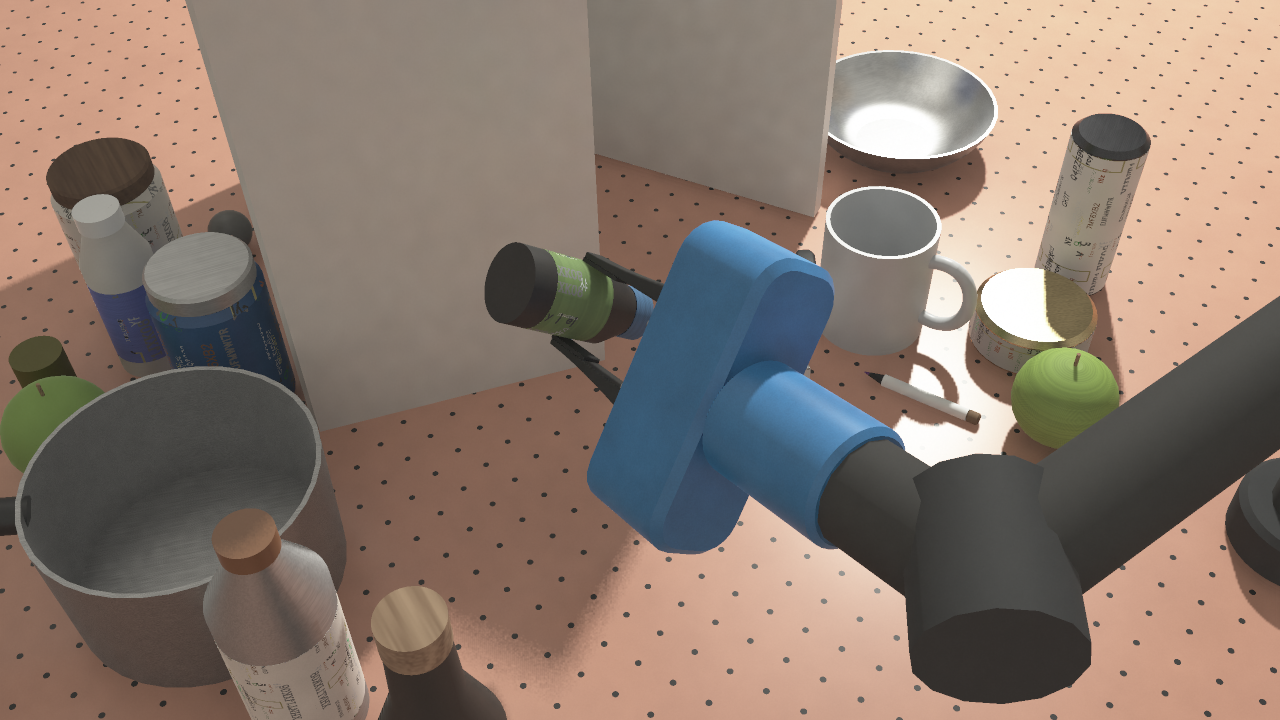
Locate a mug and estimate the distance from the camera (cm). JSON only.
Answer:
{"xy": [886, 284], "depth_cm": 86.5}

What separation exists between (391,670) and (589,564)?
0.298 meters

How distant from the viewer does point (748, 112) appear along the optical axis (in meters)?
0.981

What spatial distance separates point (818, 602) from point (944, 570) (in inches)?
12.33

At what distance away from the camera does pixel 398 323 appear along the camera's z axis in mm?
827

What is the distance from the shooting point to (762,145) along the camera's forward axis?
99.6 centimetres

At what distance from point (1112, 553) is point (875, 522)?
3.48 inches

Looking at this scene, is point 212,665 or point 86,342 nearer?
point 212,665

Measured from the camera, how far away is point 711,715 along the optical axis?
2.350 feet

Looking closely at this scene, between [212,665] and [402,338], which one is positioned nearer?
[212,665]

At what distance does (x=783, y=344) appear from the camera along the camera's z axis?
586mm

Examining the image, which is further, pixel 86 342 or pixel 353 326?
pixel 86 342

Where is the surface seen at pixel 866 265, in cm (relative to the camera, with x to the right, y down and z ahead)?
(15.3, -6.4, 85.6)

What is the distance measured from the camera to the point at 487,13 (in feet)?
2.283

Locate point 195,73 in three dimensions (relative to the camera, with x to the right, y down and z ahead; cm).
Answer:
(-41.6, -26.8, 118.8)

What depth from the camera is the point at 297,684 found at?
64.8cm

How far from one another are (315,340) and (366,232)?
0.089 metres

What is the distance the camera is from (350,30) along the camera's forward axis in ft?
2.219

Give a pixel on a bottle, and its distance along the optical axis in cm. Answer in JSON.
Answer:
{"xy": [562, 296], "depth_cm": 66.4}
